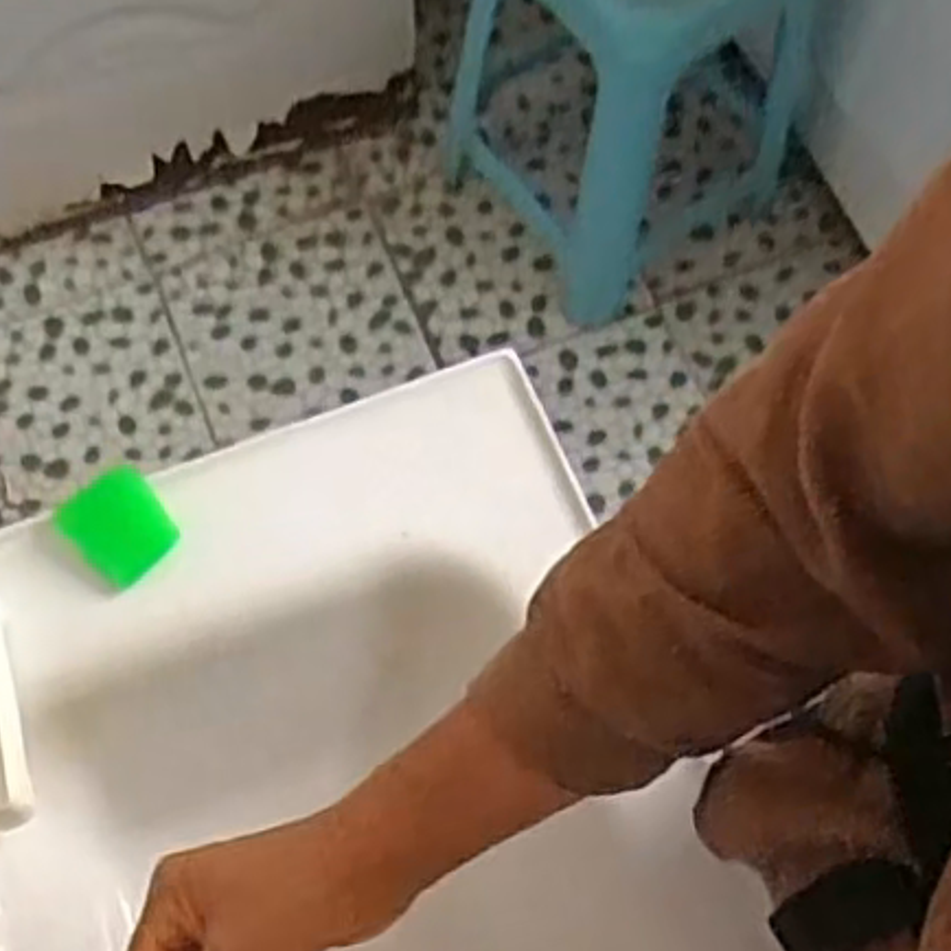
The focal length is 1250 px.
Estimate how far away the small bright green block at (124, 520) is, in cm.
66.7
